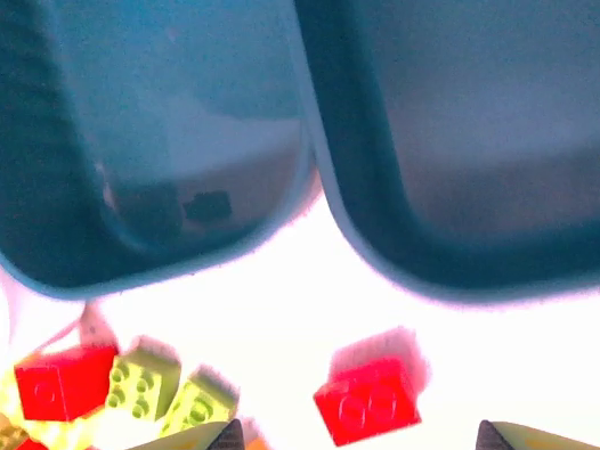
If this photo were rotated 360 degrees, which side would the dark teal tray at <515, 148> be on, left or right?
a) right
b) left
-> a)
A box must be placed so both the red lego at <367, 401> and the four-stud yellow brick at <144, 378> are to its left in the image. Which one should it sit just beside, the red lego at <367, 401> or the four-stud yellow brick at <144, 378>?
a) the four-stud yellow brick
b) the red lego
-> b)
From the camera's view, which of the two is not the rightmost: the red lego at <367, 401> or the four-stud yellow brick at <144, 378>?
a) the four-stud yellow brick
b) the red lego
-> a)
